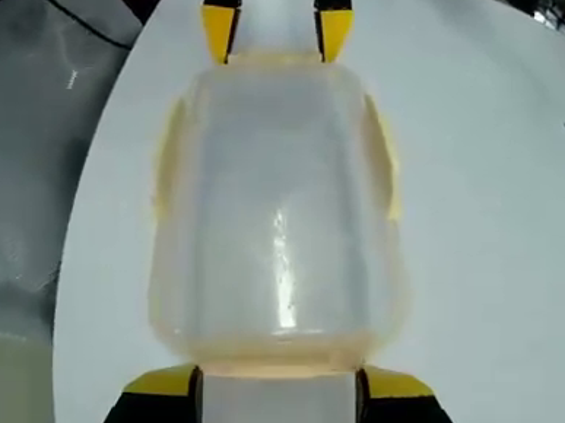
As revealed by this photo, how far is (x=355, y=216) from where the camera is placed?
201 millimetres

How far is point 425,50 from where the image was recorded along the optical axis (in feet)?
1.071

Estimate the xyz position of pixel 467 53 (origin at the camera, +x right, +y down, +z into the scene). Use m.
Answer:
(0.260, -0.228, 0.338)

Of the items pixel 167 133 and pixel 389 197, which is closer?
pixel 389 197

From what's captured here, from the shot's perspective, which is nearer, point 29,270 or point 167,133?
point 29,270

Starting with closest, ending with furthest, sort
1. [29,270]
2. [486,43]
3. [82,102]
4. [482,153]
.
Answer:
[29,270]
[482,153]
[82,102]
[486,43]

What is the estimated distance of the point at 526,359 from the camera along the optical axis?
15.7 cm

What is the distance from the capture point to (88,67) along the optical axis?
29.8 cm

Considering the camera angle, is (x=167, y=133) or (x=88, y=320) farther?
(x=167, y=133)

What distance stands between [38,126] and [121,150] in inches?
4.12

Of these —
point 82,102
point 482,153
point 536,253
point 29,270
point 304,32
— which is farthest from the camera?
point 304,32

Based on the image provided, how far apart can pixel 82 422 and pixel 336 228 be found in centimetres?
21.9

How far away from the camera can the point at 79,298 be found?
180mm

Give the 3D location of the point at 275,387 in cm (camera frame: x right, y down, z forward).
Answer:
(-0.4, 10.1, 15.8)

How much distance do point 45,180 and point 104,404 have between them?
203 millimetres

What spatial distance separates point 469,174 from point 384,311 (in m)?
0.147

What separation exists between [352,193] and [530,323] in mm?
177

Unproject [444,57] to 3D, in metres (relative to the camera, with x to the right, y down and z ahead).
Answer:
(0.207, -0.200, 0.322)

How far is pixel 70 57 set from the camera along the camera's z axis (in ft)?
0.895

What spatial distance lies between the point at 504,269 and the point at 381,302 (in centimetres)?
11.2

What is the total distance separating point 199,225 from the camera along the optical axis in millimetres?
198

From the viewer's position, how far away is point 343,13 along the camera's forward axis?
155 millimetres

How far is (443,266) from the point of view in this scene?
0.633 feet
